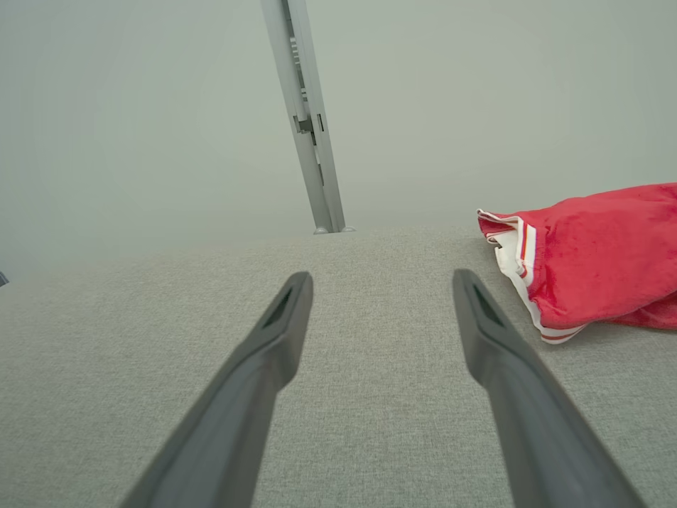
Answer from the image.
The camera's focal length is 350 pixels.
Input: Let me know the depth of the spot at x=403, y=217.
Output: The spot at x=403, y=217 sits about 81.6 centimetres away.
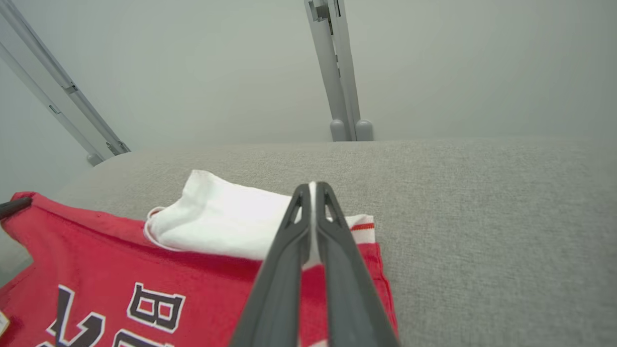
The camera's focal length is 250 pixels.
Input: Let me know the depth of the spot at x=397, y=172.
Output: The spot at x=397, y=172 sits about 25.1 centimetres away.
